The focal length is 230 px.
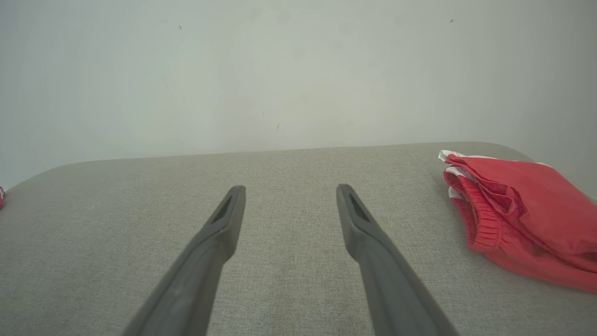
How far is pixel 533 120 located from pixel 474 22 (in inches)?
11.12

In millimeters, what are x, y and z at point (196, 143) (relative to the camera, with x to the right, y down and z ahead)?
(-291, -114, 639)

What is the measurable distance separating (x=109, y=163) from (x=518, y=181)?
0.684 meters

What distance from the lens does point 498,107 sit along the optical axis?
0.515 metres

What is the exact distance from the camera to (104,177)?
0.418 m

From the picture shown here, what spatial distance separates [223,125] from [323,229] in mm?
469

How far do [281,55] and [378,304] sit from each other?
0.552 meters

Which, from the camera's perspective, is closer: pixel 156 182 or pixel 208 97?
pixel 156 182

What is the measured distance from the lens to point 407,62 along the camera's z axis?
49.1 cm

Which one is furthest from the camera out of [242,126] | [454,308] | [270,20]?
[242,126]

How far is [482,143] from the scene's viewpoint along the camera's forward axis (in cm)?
43.8

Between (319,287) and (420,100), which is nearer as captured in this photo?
(319,287)

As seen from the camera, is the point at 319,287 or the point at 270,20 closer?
the point at 319,287

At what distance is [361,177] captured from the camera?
0.332 metres

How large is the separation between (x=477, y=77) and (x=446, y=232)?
1.488ft

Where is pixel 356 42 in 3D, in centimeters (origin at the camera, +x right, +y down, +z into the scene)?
(12.1, -30.2, 48.2)

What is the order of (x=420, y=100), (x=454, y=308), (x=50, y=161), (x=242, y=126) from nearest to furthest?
(x=454, y=308)
(x=420, y=100)
(x=242, y=126)
(x=50, y=161)

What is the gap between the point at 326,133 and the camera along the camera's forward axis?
1.932 ft

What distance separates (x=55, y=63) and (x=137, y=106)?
0.235 meters

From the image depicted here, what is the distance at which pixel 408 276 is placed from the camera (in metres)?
0.064

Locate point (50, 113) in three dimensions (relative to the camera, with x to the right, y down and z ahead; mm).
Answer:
(-732, -206, 629)

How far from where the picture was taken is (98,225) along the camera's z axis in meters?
0.291

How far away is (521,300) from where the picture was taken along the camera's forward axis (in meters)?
0.173
